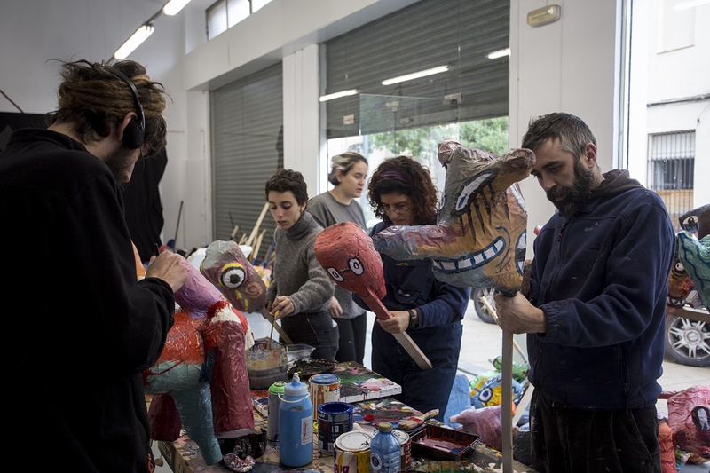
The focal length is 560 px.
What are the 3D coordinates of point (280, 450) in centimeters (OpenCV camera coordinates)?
(-20, 57, 149)

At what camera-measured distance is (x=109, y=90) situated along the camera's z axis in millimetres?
1139

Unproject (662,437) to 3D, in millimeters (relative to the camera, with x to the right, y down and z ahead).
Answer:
(1157, 758, 2115)

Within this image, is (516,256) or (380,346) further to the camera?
(380,346)

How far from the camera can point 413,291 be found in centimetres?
205

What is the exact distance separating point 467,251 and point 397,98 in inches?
145

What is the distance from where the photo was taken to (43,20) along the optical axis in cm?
781

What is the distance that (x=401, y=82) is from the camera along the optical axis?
4.79 meters

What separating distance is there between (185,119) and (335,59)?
14.0 feet

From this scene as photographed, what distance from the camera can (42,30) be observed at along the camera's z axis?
7820 millimetres

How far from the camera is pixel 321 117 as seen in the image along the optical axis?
18.8 feet

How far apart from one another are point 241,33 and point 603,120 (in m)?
5.13

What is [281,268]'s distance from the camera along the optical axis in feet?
8.94

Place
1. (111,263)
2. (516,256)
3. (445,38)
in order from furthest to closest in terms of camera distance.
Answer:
(445,38) > (516,256) > (111,263)

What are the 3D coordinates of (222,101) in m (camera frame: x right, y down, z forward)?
(-1.97, -2.00, 8.35)

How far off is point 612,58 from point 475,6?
1.46 metres

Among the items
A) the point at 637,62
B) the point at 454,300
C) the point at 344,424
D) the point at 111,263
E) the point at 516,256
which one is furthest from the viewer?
the point at 637,62

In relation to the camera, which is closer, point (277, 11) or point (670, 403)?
point (670, 403)

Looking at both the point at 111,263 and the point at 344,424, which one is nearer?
the point at 111,263

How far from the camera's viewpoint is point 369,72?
5.20 metres

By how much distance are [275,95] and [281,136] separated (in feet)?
1.74

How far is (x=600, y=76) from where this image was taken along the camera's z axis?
285cm

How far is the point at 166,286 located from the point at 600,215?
115 centimetres
